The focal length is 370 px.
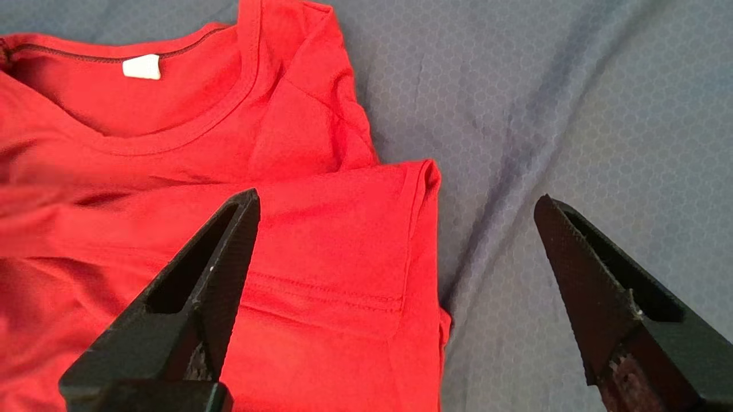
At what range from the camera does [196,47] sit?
0.946ft

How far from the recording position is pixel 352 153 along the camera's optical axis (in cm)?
24.0

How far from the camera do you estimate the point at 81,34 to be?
32.4cm

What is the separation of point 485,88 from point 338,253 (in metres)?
0.146

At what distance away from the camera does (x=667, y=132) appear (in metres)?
0.225

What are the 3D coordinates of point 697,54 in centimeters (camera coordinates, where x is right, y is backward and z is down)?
(20.5, -22.6, -9.5)

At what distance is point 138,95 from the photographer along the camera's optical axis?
0.968 feet

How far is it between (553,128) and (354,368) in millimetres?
201

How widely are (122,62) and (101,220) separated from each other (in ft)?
0.456

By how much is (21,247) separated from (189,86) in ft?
0.562

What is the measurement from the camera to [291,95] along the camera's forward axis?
0.821 feet

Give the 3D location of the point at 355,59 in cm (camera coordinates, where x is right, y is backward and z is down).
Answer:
(-0.9, -26.2, -10.6)

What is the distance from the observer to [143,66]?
296 mm

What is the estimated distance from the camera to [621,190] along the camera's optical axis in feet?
0.745
